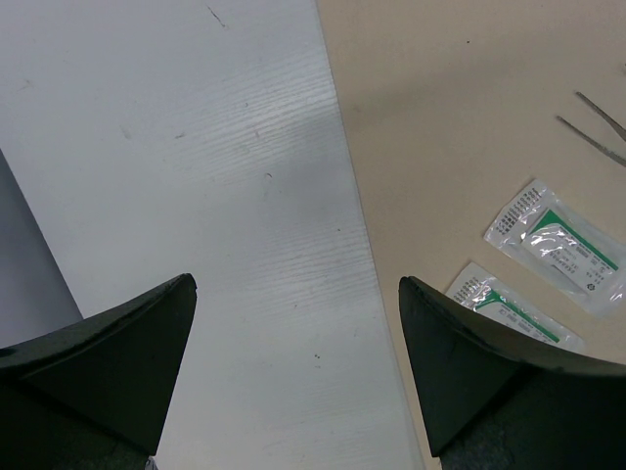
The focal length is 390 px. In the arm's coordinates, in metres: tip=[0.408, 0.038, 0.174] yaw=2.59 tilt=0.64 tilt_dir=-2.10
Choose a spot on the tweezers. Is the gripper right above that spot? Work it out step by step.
Tweezers: at (618, 159)
Going straight down, the gripper lands at: (311, 212)
Gap right in the image ≈ 0.231 m
Gap up in the image ≈ 0.045 m
Image right, in the arm's axes = (cos(yaw), sin(yaw)) = (cos(2.59), sin(2.59)) = (-0.852, 0.524)
Image up, in the arm's axes = (-sin(yaw), cos(yaw)) = (-0.524, -0.852)
Move = gap right × image right + gap up × image up = 0.231 × (-0.852, 0.524) + 0.045 × (-0.524, -0.852) = (-0.220, 0.083) m
Goal = tip + move = (0.408, 0.038) + (-0.220, 0.083) = (0.188, 0.121) m
Distance to move = √((-0.220)² + 0.083²) = 0.235 m
Lined up (within 0.02 m)? 0.235 ≥ 0.02, so no
